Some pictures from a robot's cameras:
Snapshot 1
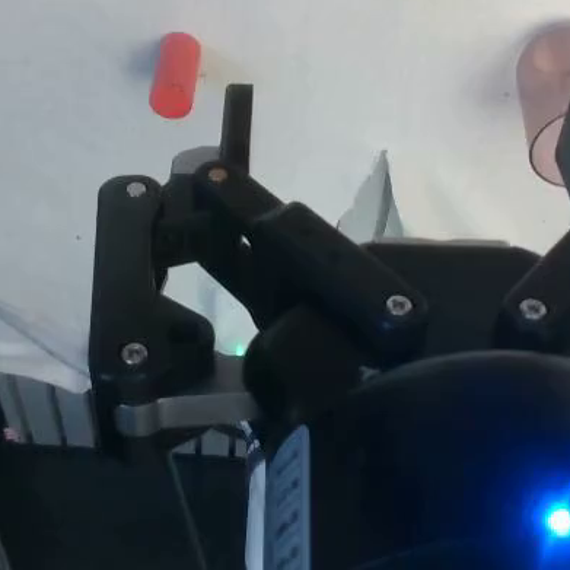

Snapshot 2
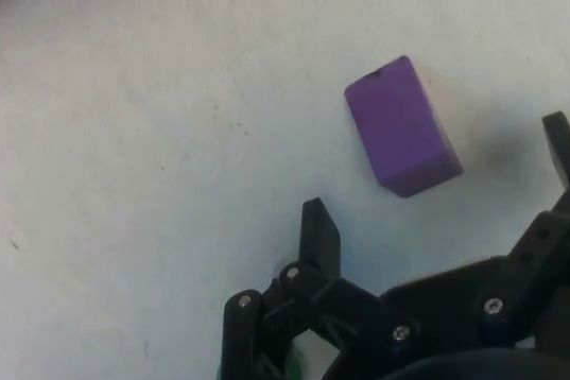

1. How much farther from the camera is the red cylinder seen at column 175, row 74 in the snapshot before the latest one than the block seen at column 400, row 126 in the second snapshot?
0.338 m
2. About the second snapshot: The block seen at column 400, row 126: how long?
0.054 m
